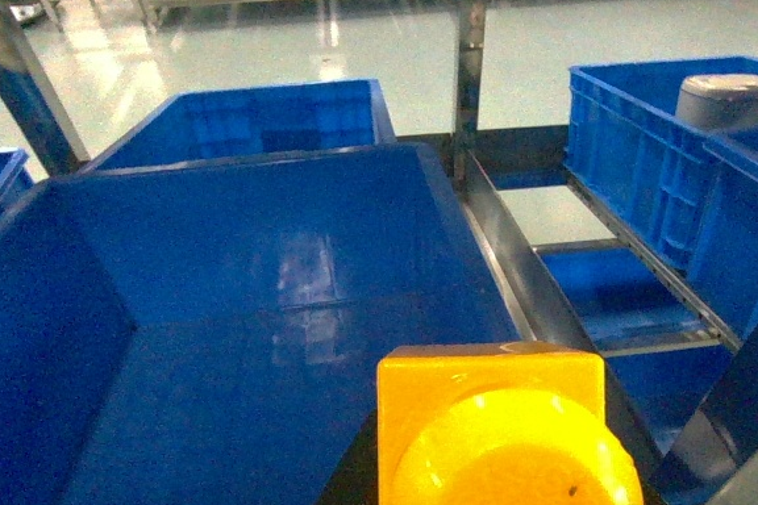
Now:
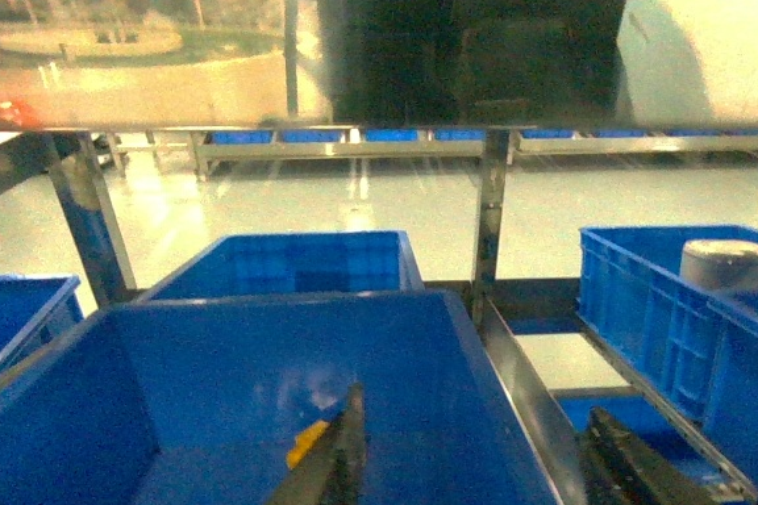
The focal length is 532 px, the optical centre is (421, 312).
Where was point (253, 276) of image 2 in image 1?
[215, 139]
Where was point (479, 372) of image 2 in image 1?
[455, 229]
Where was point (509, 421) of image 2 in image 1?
[486, 278]
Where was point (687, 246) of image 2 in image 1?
[686, 83]
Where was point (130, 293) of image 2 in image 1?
[80, 165]
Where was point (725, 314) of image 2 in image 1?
[720, 157]
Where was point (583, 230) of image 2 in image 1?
[573, 70]
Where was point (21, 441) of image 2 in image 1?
out of view
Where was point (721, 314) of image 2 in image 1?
[716, 157]
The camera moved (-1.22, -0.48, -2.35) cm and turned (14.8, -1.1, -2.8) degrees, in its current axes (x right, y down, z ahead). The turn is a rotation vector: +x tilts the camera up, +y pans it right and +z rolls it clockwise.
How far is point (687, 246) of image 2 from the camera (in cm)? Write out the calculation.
Same point in image 1: (686, 83)
Lens distortion: small
With the camera's turn undone = (686, 83) rotated by (-14.8, 1.1, 2.8) degrees = (687, 243)
Parallax in y = 243 - 246 = -3 px, too small to triangulate
Depth by eye ≈ 89.7 cm
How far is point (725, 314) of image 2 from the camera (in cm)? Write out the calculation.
Same point in image 1: (720, 157)
Lens distortion: small
With the camera's turn undone = (720, 157) rotated by (-14.8, 1.1, 2.8) degrees = (726, 312)
Parallax in y = 312 - 314 = -2 px, too small to triangulate
Depth by eye ≈ 53.4 cm
